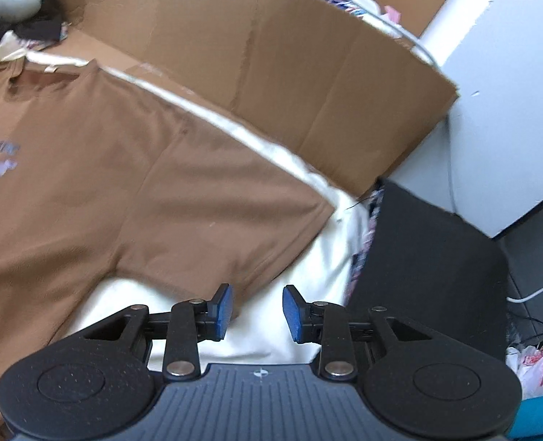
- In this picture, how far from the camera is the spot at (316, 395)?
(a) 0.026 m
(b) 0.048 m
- (b)
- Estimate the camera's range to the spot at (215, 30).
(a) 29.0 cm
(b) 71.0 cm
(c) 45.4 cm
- (a)
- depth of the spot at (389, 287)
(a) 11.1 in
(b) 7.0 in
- (b)
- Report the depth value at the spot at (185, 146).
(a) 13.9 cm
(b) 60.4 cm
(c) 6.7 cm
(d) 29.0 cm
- (d)
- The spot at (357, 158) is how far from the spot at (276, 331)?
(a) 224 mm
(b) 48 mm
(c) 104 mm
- (a)
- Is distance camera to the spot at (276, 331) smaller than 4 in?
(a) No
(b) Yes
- (a)
